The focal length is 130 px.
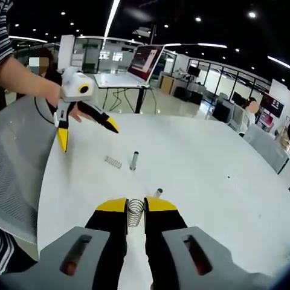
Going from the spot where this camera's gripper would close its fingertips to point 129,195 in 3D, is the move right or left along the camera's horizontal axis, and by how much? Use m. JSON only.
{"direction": "left", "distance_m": 0.024}

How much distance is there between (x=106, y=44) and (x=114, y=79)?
4.995m

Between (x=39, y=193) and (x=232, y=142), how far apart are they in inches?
38.41

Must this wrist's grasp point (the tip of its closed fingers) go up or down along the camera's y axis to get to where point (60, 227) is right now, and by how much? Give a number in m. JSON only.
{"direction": "down", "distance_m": 0.101}

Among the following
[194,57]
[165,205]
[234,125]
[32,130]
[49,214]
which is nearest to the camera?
[165,205]

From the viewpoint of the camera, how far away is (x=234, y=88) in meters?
3.650

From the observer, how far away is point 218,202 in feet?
0.995

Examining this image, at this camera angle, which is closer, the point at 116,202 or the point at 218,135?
the point at 116,202

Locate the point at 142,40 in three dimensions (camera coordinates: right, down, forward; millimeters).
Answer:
(27, -4281, 3950)

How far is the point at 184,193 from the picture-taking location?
1.032ft

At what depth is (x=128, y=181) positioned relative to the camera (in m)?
0.308

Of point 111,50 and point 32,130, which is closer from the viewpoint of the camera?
point 32,130

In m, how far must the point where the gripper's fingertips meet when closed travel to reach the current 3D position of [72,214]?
0.170

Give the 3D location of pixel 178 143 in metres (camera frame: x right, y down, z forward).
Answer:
(0.138, -0.006, 0.513)

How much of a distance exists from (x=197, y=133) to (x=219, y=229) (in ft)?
1.663

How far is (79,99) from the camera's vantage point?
272mm

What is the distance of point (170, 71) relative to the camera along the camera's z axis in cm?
492.4

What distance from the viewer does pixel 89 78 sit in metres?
0.248

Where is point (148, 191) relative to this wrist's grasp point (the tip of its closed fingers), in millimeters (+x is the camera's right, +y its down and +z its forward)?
(19, 53, 170)

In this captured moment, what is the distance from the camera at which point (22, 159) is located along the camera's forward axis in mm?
210

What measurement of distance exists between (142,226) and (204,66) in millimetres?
5986

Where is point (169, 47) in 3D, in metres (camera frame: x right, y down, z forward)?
(1.197, -4.307, 4.419)

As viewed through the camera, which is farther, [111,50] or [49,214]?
[111,50]

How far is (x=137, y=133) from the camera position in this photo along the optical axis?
19.72 inches

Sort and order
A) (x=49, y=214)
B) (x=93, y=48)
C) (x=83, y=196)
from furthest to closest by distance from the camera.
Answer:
(x=93, y=48) → (x=83, y=196) → (x=49, y=214)

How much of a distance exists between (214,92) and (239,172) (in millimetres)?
5095

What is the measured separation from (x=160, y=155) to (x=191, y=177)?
127 mm
